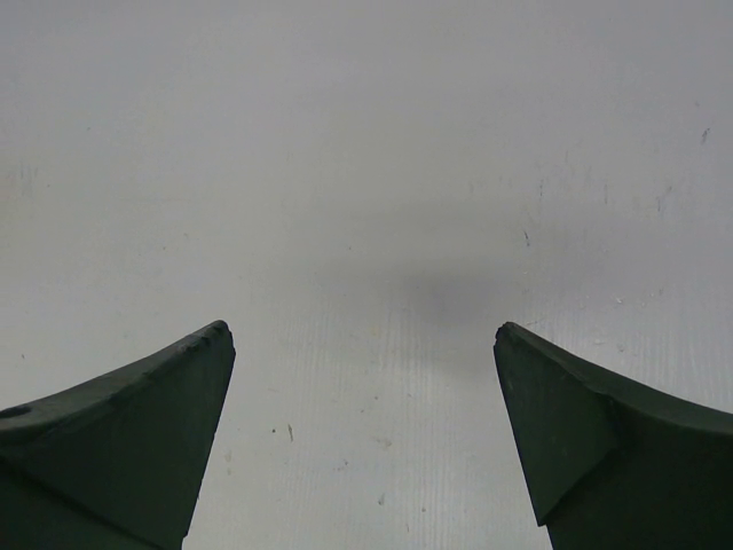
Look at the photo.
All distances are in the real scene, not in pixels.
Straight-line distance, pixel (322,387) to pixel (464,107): 27 cm.
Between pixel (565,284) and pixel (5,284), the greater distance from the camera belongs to pixel (5,284).
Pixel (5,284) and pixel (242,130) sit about 32 cm from each other.
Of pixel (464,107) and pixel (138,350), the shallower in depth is pixel (464,107).
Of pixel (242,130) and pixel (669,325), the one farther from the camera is pixel (242,130).
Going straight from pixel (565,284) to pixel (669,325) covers 8 cm.
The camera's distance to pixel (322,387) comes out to 39 cm.
